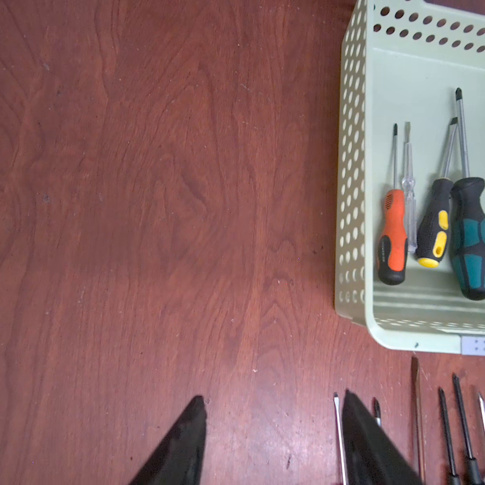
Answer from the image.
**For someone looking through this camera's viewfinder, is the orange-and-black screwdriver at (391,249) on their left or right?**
right

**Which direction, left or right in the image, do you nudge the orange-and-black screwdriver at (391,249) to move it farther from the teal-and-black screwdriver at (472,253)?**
left

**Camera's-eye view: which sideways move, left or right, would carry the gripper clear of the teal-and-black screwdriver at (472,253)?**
left

